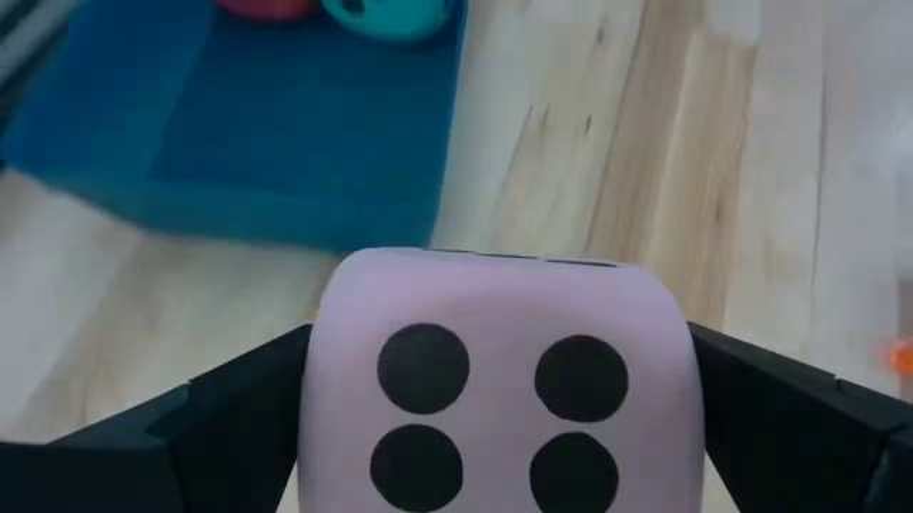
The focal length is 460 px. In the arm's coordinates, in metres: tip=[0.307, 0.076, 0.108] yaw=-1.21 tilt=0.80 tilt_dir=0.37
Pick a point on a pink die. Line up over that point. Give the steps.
Pink die: at (502, 389)
Spot straight below the gripper: (502, 341)
Gap right in the picture ~ -0.002 m
Gap up in the picture ~ -0.015 m
Picture right, in the arm's axes = (cos(yaw), sin(yaw)) = (cos(-1.21), sin(-1.21)) = (0.353, -0.936)
Picture up, in the arm's axes = (-sin(yaw), cos(yaw)) = (0.936, 0.353)
Move = gap right * picture right + gap up * picture up = -0.002 * (0.353, -0.936) + (-0.015) * (0.936, 0.353) = (-0.015, -0.003) m
Target = tip + move = (0.307, 0.076) + (-0.015, -0.003) = (0.292, 0.073) m
Distance to move = sqrt((-0.015)**2 + (-0.003)**2) = 0.015 m
Lined up before moving (within 0.02 m)? 0.015 < 0.02, so yes
